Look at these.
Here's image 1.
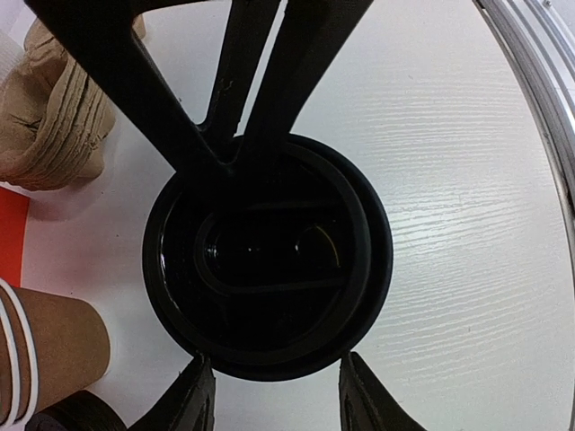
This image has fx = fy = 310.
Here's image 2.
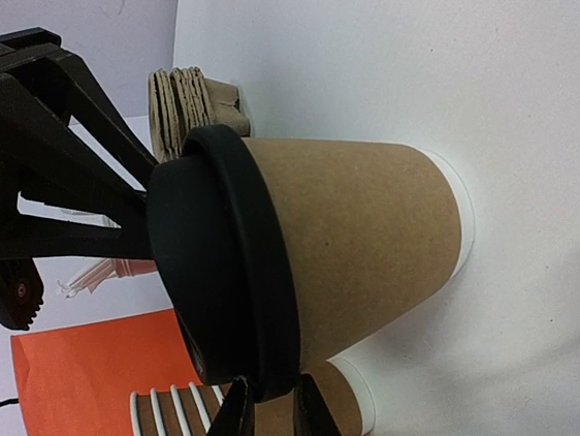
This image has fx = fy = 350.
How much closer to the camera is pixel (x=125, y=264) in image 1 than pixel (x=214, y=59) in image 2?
0.141m.
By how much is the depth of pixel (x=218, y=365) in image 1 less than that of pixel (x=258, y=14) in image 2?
0.141m.
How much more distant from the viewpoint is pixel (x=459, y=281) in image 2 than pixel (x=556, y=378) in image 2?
0.039m.
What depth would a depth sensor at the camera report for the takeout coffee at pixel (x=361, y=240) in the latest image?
0.092m.
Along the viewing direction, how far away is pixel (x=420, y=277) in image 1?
0.176m.
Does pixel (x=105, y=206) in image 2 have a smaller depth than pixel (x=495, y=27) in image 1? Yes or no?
Yes.
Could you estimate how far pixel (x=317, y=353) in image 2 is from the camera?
0.095m.
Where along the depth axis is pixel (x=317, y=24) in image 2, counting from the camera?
0.174m.
